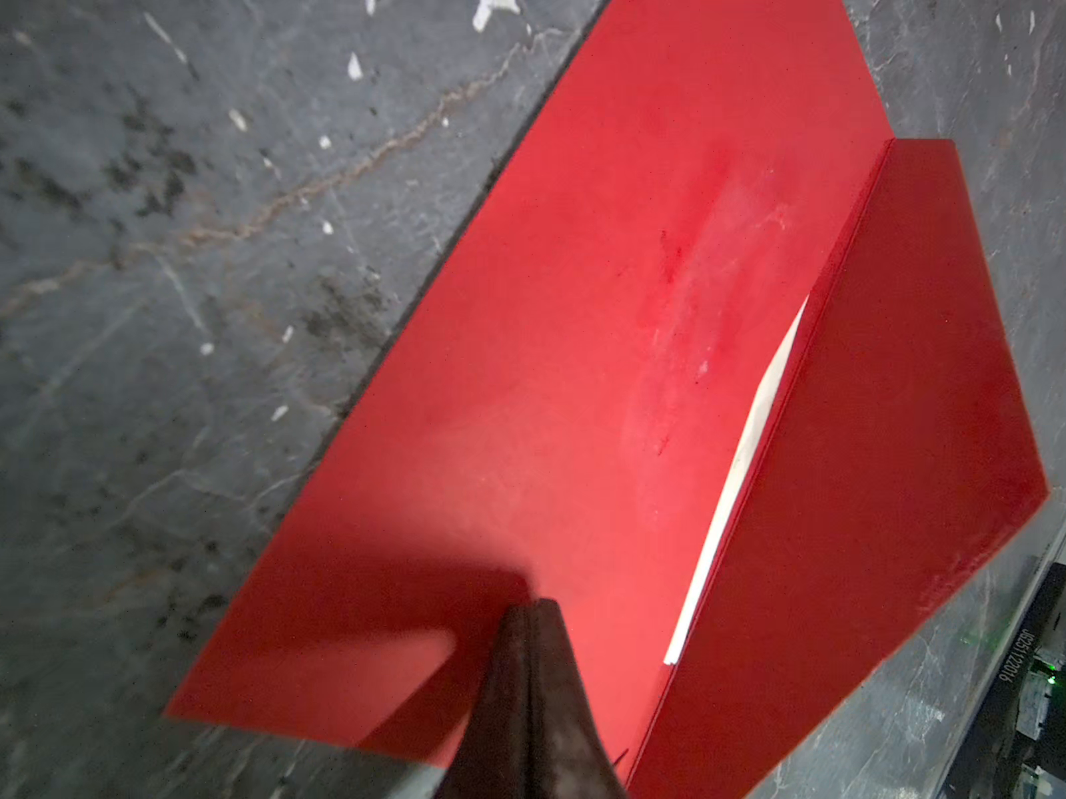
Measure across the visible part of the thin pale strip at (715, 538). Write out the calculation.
Actual size ≈ 9.9 cm
Opposite edges: (671, 665), (789, 326)
Apparent size = sqrt((789 - 671)^2 + (665 - 326)^2) = 359 px
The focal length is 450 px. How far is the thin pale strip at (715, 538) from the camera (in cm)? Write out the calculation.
Depth = focal length * actual size / apparent size = 450 * 9.9 / 359 = 12.4 cm
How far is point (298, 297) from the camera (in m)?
0.072
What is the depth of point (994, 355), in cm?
11.7
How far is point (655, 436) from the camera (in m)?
0.112
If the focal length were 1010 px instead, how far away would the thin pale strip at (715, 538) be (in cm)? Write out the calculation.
Depth = focal length * actual size / apparent size = 1010 * 9.9 / 359 = 27.9 cm
